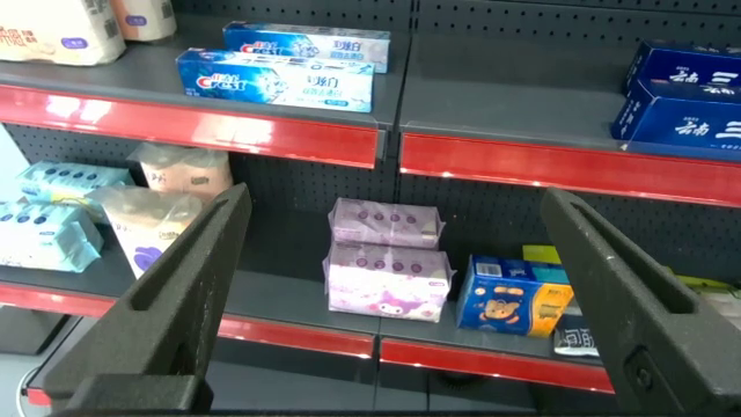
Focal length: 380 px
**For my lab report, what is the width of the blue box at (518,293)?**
Around 16.7 centimeters.

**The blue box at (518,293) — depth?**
Around 58.6 centimeters.

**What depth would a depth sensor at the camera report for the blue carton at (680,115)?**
Around 32.8 centimeters.

